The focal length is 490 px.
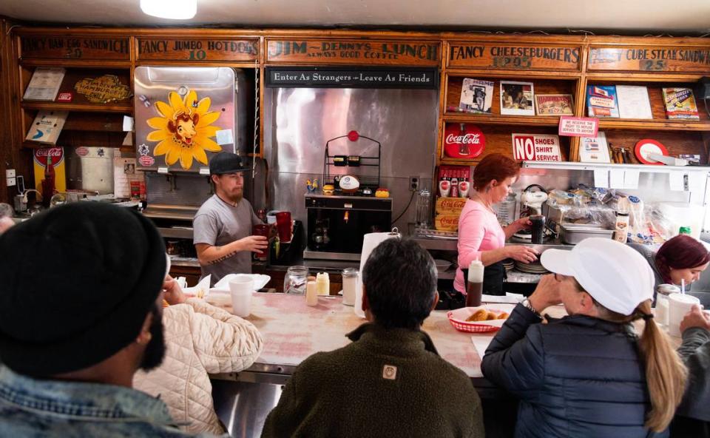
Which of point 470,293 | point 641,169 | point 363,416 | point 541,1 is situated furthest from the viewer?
point 641,169

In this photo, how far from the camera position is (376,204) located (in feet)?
14.5

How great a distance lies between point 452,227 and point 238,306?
2.72 m

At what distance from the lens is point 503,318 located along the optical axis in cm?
229

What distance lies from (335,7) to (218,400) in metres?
3.24

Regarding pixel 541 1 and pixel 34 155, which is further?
pixel 34 155

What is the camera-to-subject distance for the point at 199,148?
15.1ft

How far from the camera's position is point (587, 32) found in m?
4.63

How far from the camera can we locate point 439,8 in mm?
4055

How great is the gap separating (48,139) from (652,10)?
576cm

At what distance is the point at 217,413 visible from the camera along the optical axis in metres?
2.27

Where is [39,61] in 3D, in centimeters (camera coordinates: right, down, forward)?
(-317, -159, 493)

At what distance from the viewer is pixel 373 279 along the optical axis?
144cm

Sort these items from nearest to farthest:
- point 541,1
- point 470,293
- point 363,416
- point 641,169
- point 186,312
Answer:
point 363,416
point 186,312
point 470,293
point 541,1
point 641,169

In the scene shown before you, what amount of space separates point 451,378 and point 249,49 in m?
4.14

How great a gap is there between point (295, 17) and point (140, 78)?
1550mm

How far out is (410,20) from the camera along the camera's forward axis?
4461 mm

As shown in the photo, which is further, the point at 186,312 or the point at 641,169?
the point at 641,169

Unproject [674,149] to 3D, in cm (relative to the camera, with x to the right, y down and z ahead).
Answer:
(320, -70, 491)

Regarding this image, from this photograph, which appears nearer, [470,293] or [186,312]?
[186,312]

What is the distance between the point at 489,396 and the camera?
6.06 feet

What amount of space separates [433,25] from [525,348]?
3766mm

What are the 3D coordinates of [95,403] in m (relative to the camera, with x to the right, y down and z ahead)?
(-0.36, 0.26, 0.68)
